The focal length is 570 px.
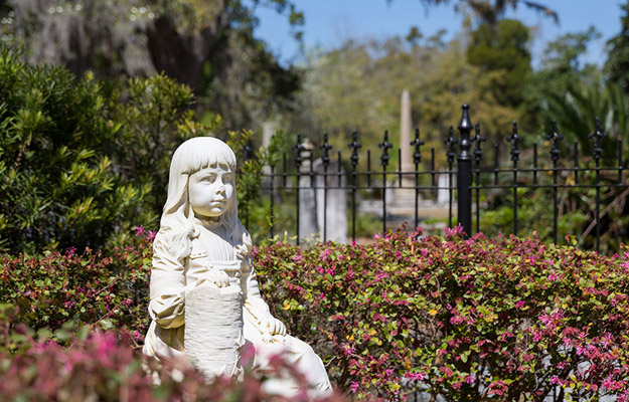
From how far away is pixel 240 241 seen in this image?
9.93ft

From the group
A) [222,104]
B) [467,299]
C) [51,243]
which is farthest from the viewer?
[222,104]

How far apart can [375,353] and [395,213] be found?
61.5ft

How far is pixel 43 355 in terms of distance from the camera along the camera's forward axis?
1389 millimetres

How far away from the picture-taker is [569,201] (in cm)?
929

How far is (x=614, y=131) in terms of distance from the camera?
362 inches

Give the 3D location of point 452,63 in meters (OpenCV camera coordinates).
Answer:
(8.30, -8.27, 34.28)

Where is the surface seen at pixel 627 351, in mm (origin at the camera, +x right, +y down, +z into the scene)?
(1893, 910, 3443)

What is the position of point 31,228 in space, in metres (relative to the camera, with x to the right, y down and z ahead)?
(-2.32, 0.23, 4.66)

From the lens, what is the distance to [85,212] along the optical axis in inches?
177

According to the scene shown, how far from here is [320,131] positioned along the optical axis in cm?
2472

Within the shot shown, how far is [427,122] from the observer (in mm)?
35531

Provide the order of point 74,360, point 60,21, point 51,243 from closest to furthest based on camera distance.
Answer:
1. point 74,360
2. point 51,243
3. point 60,21

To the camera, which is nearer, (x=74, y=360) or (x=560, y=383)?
(x=74, y=360)

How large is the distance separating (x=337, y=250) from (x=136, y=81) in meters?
2.84

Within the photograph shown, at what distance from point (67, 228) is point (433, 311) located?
9.70ft

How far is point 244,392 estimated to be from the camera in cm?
128

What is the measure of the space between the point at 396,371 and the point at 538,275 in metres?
1.10

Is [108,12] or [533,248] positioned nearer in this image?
[533,248]

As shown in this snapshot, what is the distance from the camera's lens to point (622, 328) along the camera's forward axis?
352 centimetres

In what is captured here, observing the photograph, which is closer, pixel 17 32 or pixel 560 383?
pixel 560 383

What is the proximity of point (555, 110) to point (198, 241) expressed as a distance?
8143 millimetres

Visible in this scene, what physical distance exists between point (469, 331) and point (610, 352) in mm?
850
